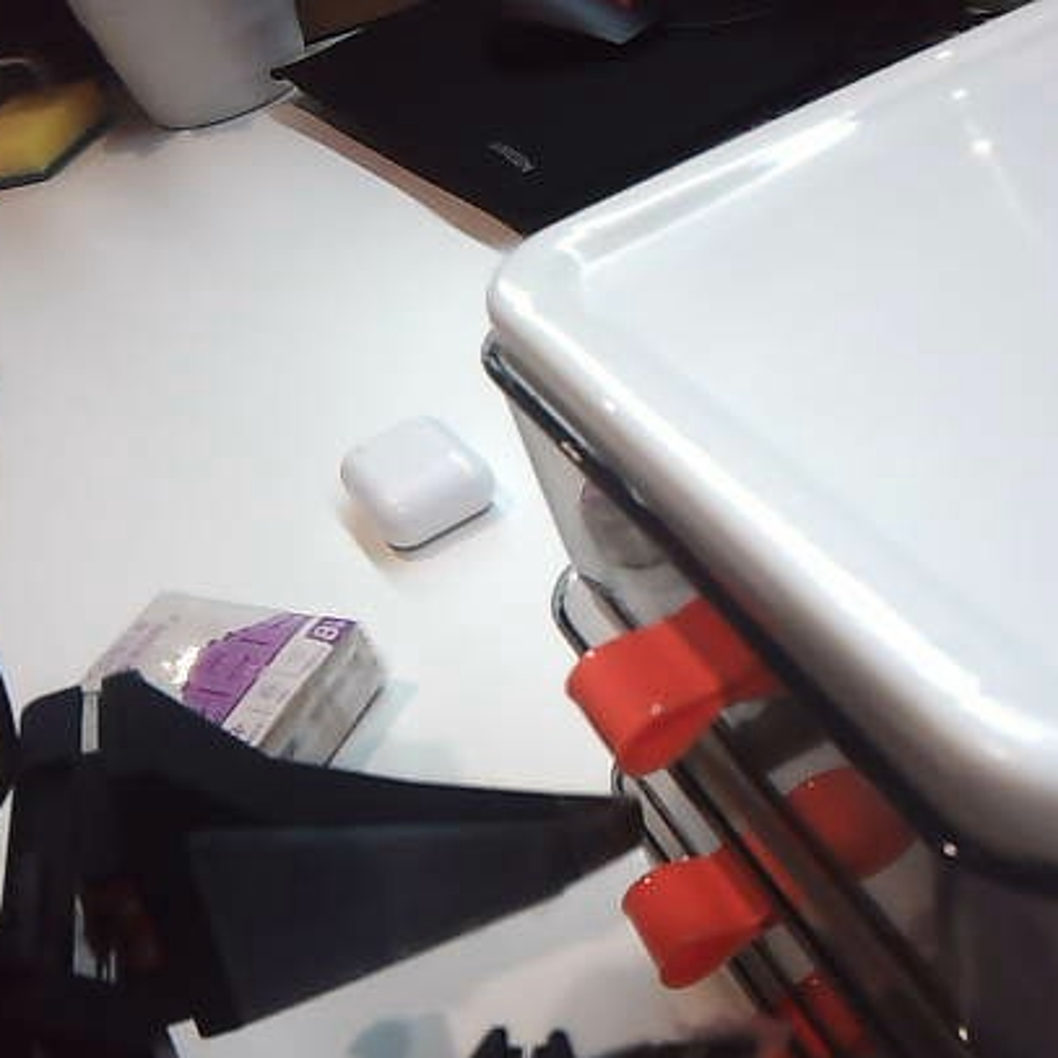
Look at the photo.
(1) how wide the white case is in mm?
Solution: 40
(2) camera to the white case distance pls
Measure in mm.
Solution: 390
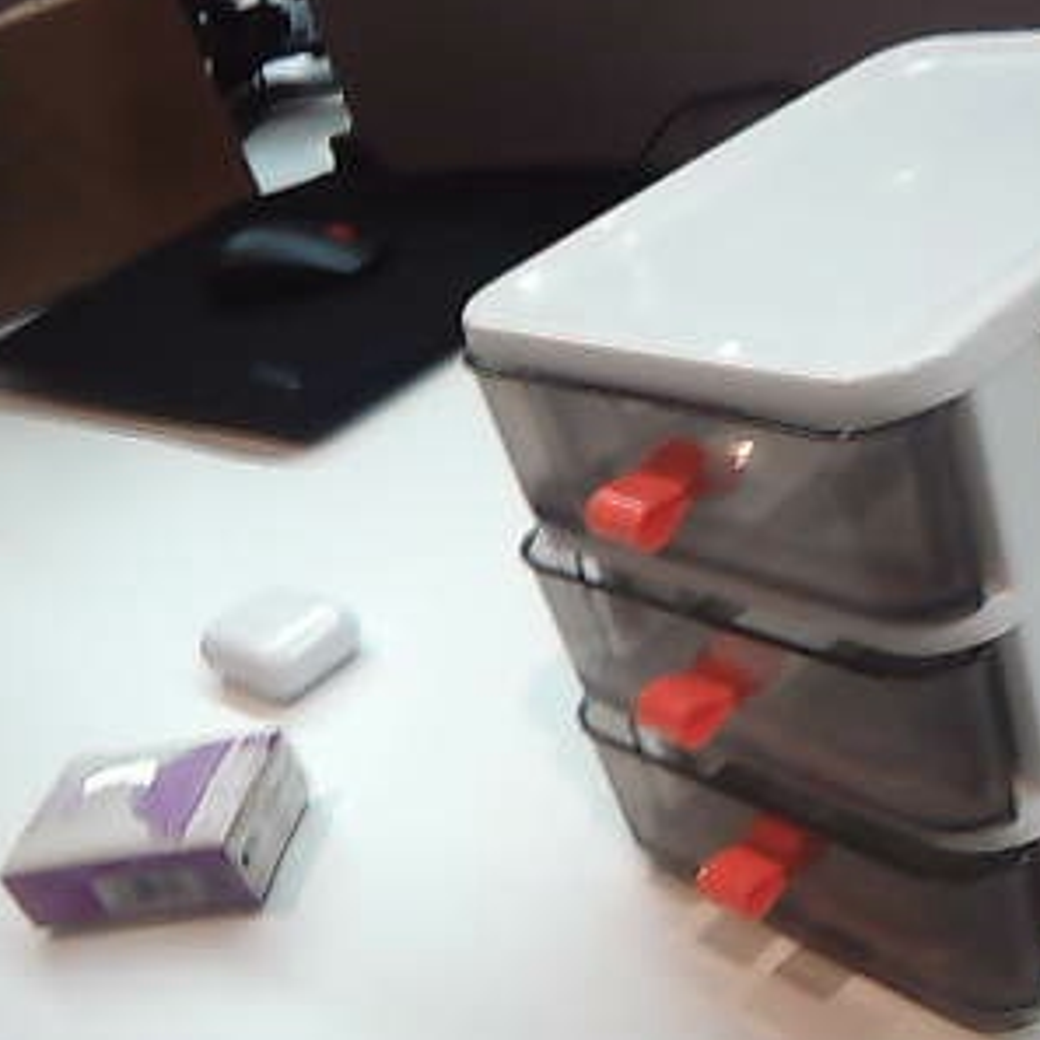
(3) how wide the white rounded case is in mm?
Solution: 48
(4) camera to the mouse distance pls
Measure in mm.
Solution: 857
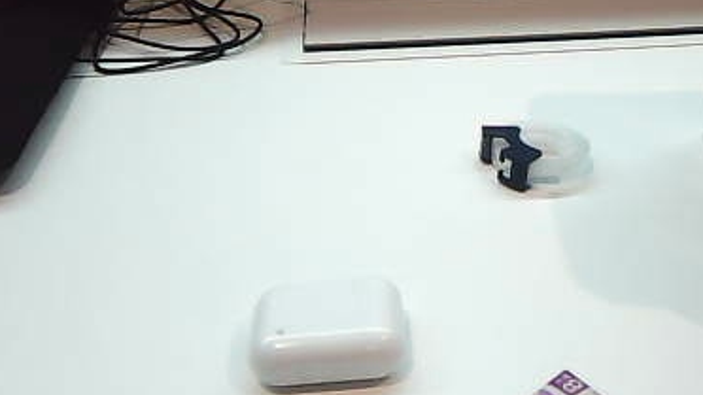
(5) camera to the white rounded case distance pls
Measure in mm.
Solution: 300
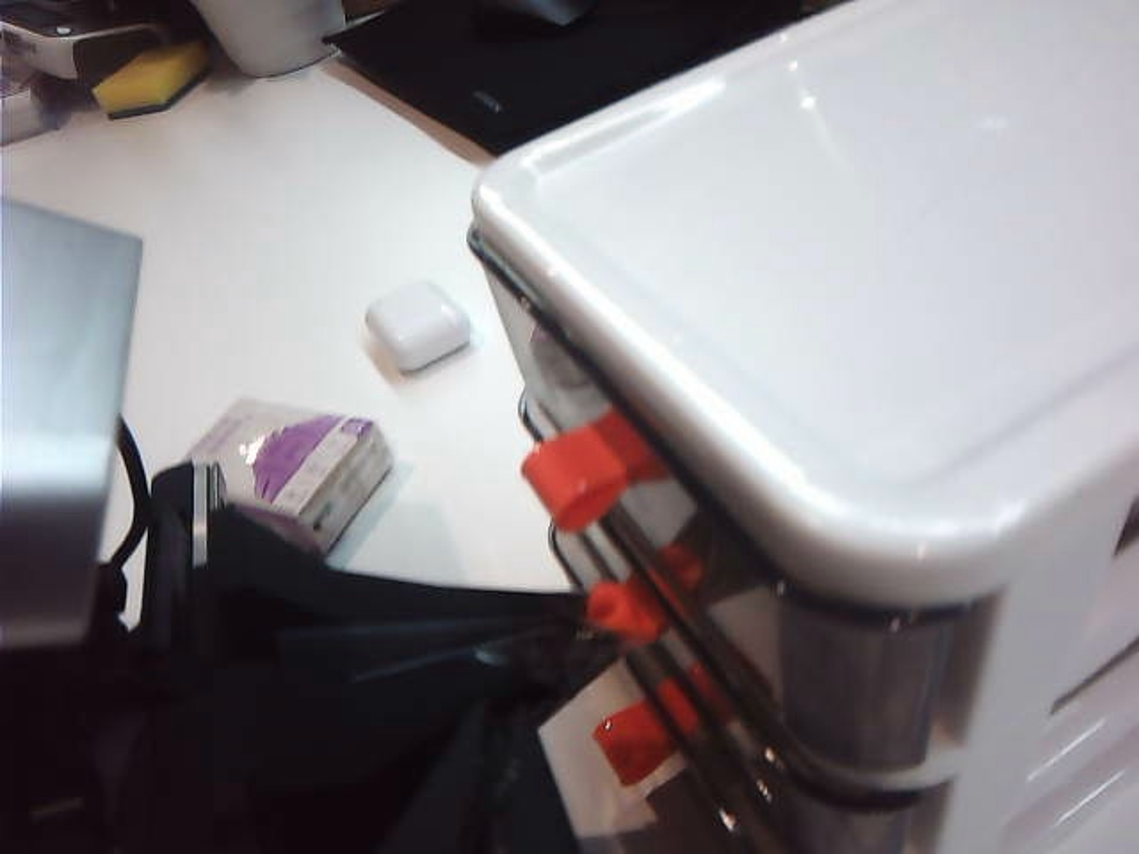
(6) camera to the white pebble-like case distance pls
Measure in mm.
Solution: 389
